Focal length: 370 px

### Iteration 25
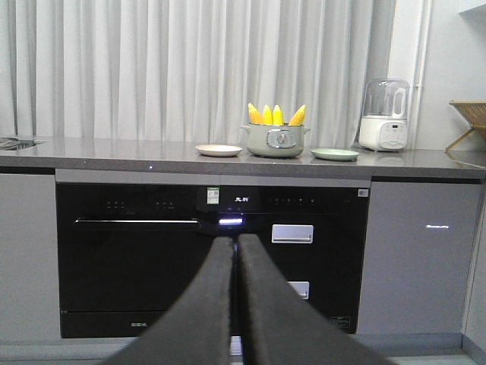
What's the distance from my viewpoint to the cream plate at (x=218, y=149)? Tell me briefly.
The cream plate at (x=218, y=149) is at a depth of 1.63 meters.


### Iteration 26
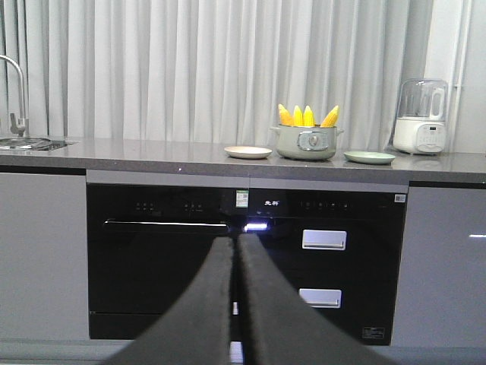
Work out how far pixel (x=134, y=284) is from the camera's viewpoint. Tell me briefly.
In camera coordinates, pixel (x=134, y=284) has a depth of 1.41 meters.

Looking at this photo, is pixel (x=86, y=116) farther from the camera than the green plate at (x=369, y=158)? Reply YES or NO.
YES.

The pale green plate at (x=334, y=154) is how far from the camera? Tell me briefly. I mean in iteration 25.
Looking through the camera, the pale green plate at (x=334, y=154) is about 1.52 meters away.

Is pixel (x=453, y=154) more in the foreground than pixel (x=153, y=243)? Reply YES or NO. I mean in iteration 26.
NO.

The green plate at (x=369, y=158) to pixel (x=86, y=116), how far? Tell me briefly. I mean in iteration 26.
The distance from the green plate at (x=369, y=158) to pixel (x=86, y=116) is 1.42 meters.

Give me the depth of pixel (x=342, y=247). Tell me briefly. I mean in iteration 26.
Pixel (x=342, y=247) lies at roughly 1.43 meters from the camera.

